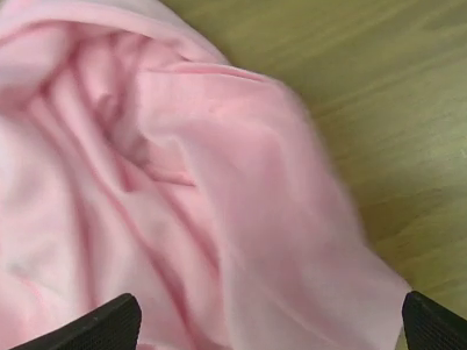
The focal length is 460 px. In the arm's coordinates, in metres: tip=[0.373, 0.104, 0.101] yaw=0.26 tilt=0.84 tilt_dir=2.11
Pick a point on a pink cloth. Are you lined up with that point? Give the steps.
Pink cloth: at (103, 161)
Where the gripper would land if lowered vertically: (324, 271)
Offset right in the picture ~ -0.099 m
Offset up in the picture ~ 0.055 m
Picture right, in the arm's axes = (cos(yaw), sin(yaw)) = (cos(0.26), sin(0.26)) = (0.966, 0.257)
Picture up, in the arm's axes = (-sin(yaw), cos(yaw)) = (-0.257, 0.966)
Move = offset right * picture right + offset up * picture up = -0.099 * (0.966, 0.257) + 0.055 * (-0.257, 0.966) = (-0.110, 0.028) m
Goal = tip + move = (0.373, 0.104) + (-0.110, 0.028) = (0.263, 0.132) m
Length of the move = sqrt((-0.110)**2 + 0.028**2) = 0.114 m
Lined up (within 0.02 m)? 0.114 >= 0.02, so no
